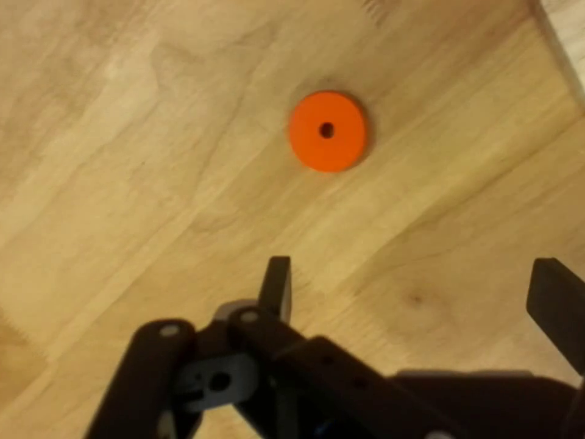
Estimate how far the spot at 375,219 lies from the spot at 91,333 in the physical scene. A rough figure will do.

18 centimetres

Give the 3D distance separating the spot at 106,352 and the spot at 432,225. A rough figure will do.

20 centimetres

How far away does the spot at 432,225 sit from the point where this was shot? A rough figure will do.

22 centimetres

